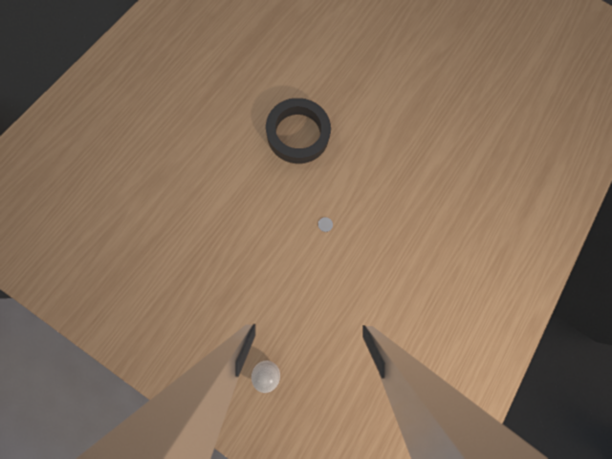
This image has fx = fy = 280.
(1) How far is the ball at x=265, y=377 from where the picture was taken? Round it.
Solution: 0.37 meters
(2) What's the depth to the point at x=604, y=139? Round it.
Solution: 0.51 meters
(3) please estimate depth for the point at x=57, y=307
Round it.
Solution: 0.41 meters
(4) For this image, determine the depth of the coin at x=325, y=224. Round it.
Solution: 0.45 meters
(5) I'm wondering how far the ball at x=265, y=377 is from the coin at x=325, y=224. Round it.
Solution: 0.24 meters
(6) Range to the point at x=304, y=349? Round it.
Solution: 0.42 meters
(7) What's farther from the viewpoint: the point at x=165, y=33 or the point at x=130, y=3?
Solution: the point at x=130, y=3
